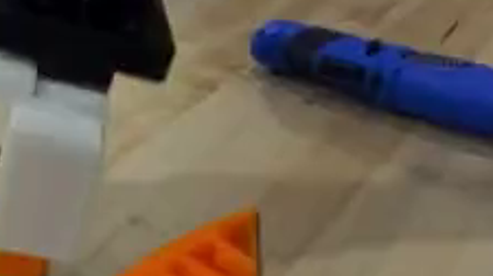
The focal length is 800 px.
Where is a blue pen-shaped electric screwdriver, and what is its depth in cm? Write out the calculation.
Pixel: (443, 90)
Edge pixels: (401, 112), (417, 50)
Apparent size = √((417 − 401)² + (112 − 50)²) = 64 px
Real size ≈ 4.3 cm
Depth = focal length × real size ÷ apparent size = 800 × 4.3 ÷ 64 = 53.8 cm
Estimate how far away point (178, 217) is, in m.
0.456
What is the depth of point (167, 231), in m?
0.446
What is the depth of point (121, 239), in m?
0.437
